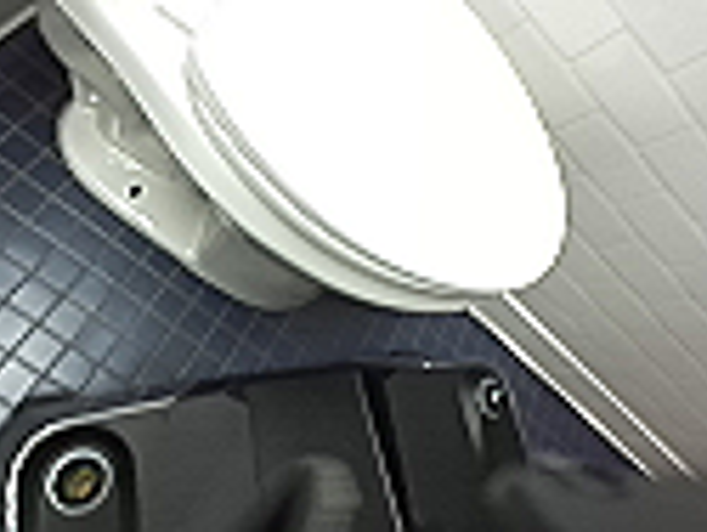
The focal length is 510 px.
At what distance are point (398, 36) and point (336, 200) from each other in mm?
216

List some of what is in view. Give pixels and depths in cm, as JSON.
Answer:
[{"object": "toilet", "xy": [172, 234], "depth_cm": 80.0}, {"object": "lid", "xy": [393, 133], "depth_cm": 49.7}]

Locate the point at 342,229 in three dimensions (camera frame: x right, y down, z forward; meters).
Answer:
(-0.010, -0.031, 0.437)

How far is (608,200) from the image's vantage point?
2.603 ft

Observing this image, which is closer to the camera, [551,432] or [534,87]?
[534,87]

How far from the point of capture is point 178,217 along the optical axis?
81.2cm

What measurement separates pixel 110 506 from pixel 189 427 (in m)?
0.102

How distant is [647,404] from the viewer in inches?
46.83

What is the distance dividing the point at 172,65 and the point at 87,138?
0.429 meters

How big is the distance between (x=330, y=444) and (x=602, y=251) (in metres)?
0.575

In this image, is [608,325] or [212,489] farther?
[608,325]

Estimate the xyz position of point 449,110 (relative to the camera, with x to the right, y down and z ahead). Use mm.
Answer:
(103, -167, 550)

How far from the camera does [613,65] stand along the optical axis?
63.4cm

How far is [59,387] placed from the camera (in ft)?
2.296

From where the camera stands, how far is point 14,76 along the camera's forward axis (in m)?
0.771

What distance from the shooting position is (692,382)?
3.444 ft

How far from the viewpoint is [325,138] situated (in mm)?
451

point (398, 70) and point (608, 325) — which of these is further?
point (608, 325)
